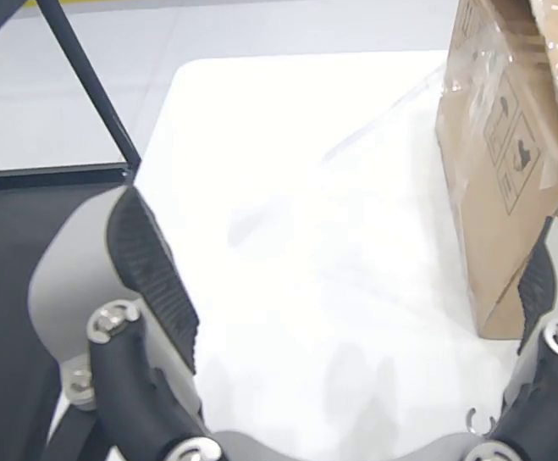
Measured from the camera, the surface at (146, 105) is 1.59 m away.
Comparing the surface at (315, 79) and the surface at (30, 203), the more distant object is the surface at (30, 203).
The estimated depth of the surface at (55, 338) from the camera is 0.09 m.
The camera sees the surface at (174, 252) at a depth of 0.35 m.
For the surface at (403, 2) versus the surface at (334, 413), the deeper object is the surface at (403, 2).
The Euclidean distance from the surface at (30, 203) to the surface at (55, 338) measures 0.78 m.
